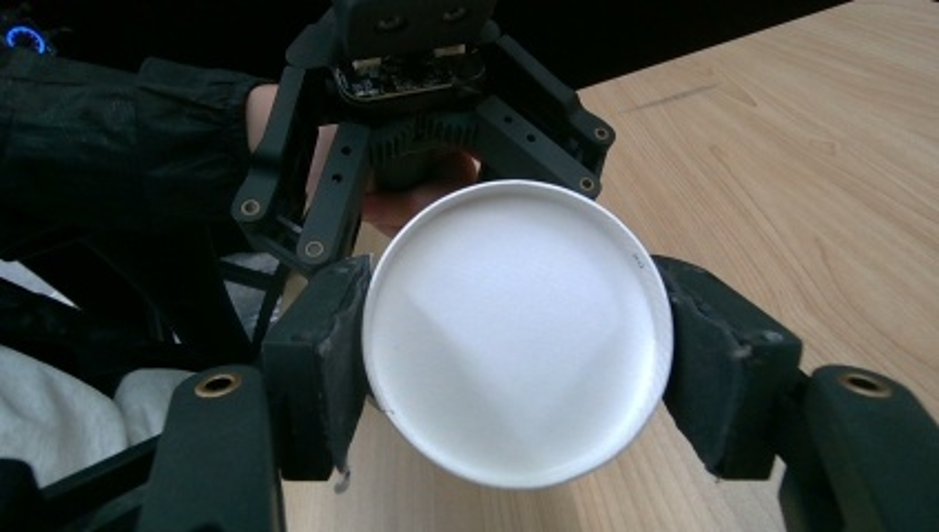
need width of the paper cup @ <517, 326>
[mm] -> 51 mm.
